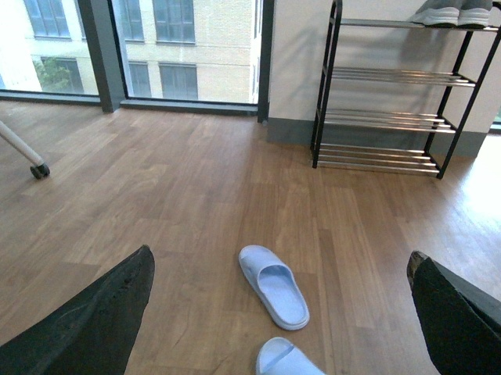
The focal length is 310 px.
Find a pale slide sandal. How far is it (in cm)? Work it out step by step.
Location: (270, 277)
Edge pixels: (250, 245), (302, 326)
Size in pixels = √((302 - 250)² + (326 - 245)²) = 96 px
True size ≈ 22.6 cm
Distance from the camera = focal length × true size / size in pixels = 310 × 22.6 / 96 = 73.0 cm
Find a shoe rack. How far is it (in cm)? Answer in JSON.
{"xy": [399, 160], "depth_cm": 131.8}
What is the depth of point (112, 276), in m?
0.080
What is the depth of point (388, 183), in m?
1.151
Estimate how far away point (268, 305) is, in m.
0.666
